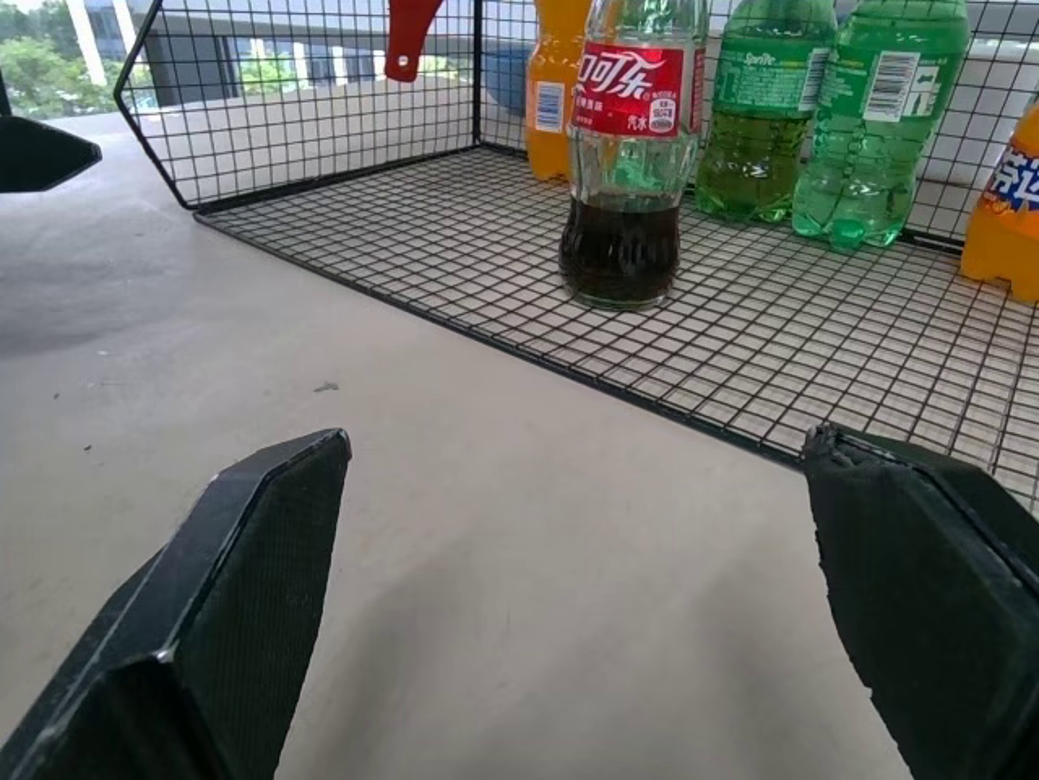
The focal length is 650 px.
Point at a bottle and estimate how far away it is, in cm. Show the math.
Position in the image: (625, 163)
Edge pixels: (571, 147), (695, 157)
Span in the image = √((695 - 571)² + (157 - 147)²) = 124 px
Actual span ≈ 5.3 cm
Depth = focal length · actual span / span in the image = 650 · 5.3 / 124 = 27.8 cm
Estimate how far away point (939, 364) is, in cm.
26.6
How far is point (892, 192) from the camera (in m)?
0.34
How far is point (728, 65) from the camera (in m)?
0.36
